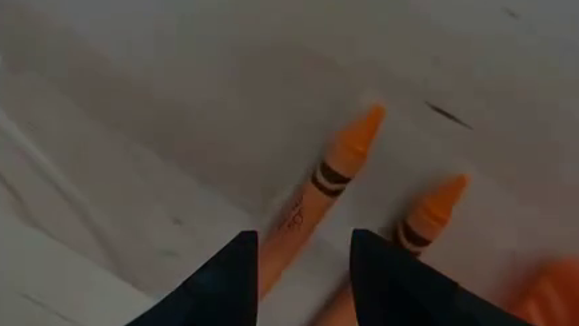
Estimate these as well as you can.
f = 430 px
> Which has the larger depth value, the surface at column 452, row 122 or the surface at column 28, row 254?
surface at column 28, row 254
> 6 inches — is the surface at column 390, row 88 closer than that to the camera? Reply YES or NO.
YES
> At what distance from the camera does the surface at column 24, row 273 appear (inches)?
5.4
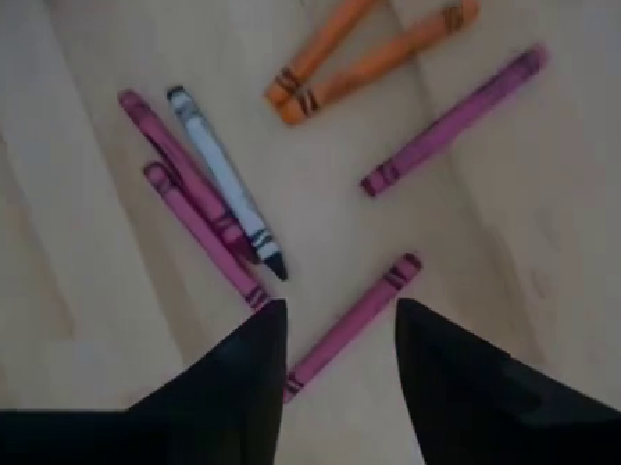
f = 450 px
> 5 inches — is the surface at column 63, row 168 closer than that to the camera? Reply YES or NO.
NO
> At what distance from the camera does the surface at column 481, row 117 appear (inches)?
6.6
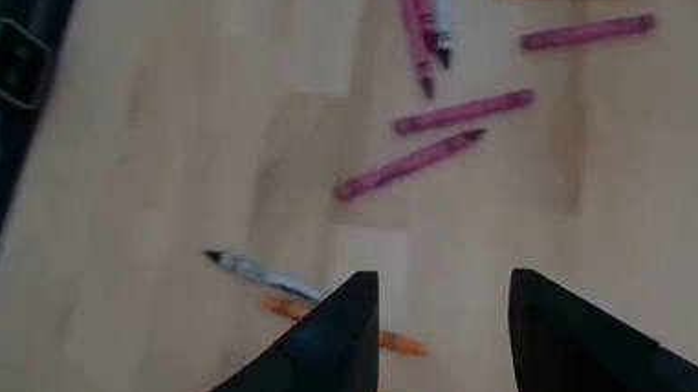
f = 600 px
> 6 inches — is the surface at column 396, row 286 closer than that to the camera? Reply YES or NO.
NO
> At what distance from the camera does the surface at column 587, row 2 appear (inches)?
14.2
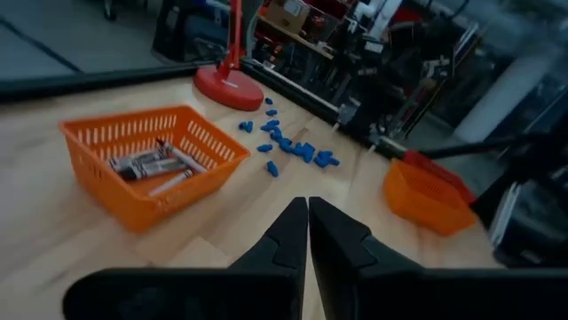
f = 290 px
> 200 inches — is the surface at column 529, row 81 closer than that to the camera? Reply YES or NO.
YES
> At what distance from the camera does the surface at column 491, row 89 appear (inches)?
136.0
